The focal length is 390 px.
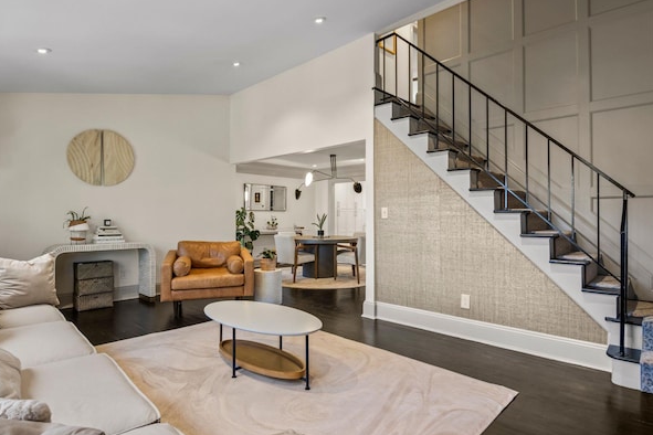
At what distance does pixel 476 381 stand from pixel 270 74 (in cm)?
439

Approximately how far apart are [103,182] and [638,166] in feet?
19.9

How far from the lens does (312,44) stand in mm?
4239

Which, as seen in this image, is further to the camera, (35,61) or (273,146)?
(273,146)

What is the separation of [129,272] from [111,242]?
632 mm

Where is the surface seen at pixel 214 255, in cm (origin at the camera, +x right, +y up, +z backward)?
(-146, -50, -506)

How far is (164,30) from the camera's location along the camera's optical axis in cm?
352

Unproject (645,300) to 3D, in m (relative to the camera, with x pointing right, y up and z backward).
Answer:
(2.76, -0.72, -3.33)

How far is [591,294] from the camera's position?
9.53ft

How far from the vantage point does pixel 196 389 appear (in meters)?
2.53

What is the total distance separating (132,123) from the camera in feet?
17.8

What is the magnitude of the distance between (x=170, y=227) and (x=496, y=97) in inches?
185

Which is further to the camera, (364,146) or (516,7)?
(364,146)

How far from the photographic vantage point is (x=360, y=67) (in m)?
4.27

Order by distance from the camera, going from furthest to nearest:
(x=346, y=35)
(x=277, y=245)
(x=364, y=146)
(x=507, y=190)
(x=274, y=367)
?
(x=277, y=245), (x=364, y=146), (x=346, y=35), (x=507, y=190), (x=274, y=367)

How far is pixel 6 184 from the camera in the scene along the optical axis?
15.1 feet

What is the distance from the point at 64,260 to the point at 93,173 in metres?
1.17

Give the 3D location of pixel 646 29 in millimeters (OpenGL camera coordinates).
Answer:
(2799, 1646, -3342)

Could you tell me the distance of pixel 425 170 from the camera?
152 inches

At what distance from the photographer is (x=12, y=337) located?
7.81ft

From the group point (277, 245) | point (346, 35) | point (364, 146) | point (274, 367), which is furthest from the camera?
point (277, 245)

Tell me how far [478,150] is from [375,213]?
4.62 ft

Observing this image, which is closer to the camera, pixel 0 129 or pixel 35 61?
pixel 35 61
